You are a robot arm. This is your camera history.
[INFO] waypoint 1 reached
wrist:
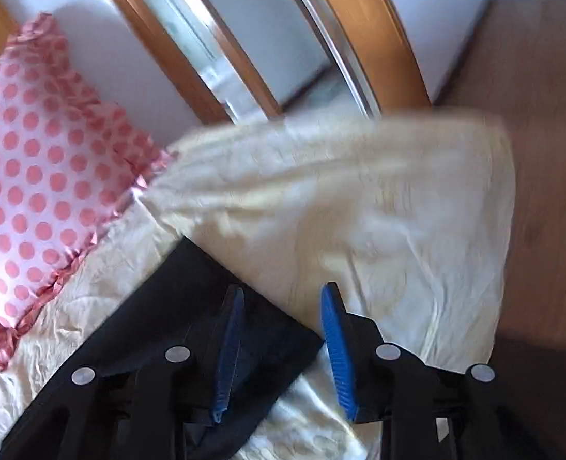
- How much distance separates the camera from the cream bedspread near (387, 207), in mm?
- 178mm
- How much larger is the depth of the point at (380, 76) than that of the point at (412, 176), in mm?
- 1187mm
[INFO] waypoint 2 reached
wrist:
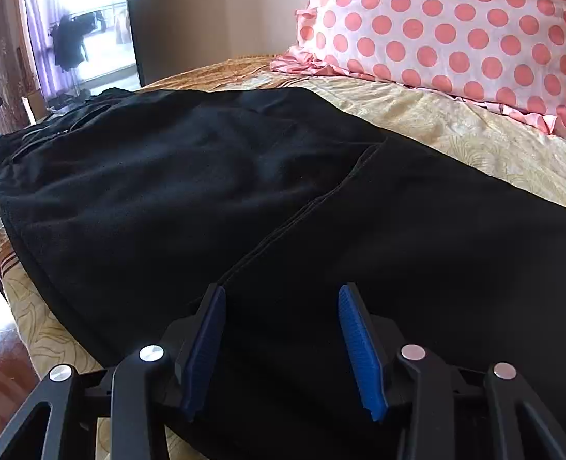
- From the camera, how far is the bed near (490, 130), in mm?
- 268mm
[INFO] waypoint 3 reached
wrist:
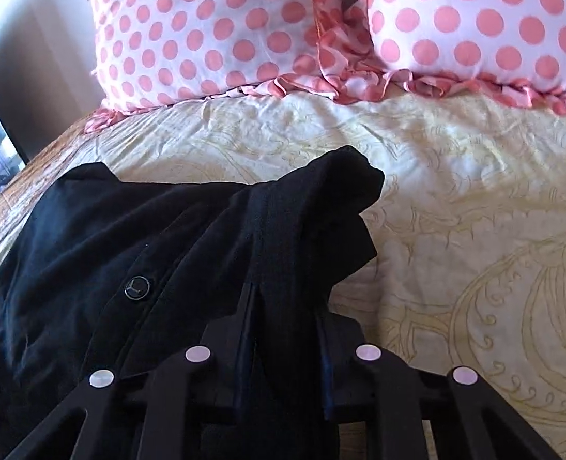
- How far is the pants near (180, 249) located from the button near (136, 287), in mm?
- 35mm
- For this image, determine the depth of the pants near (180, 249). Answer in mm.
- 178mm
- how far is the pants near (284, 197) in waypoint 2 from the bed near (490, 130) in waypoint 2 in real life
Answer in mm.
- 249mm
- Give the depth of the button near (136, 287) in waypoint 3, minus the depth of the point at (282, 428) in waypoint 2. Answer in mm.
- 70mm
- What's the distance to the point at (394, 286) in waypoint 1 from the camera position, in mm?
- 143mm
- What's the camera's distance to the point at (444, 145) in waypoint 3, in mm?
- 215mm
